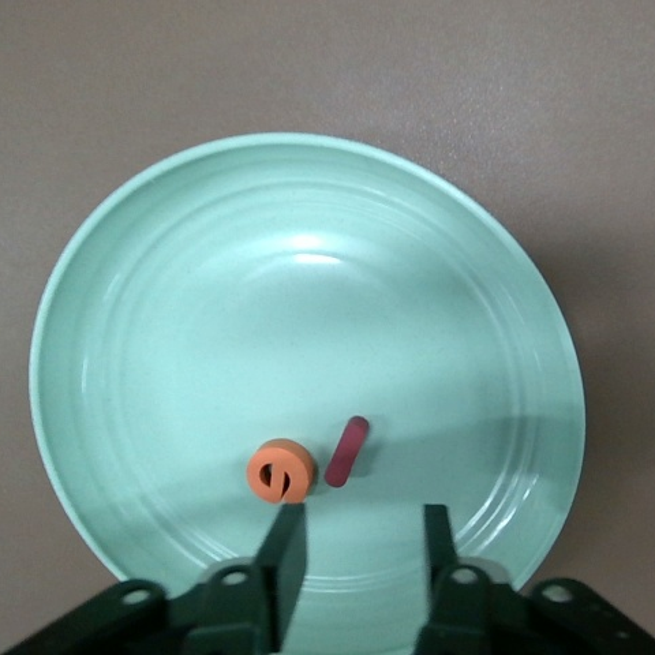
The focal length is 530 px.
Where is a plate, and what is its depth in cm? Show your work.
Pixel: (274, 285)
Endpoints: (52, 273), (569, 506)
Apparent size = √((569 − 52)² + (506 − 273)²) = 567 px
Real size ≈ 19.4 cm
Distance = focal length × real size / apparent size = 530 × 19.4 / 567 = 18.1 cm
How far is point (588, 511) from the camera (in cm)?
20.7
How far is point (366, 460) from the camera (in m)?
0.206
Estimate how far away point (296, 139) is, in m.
0.162
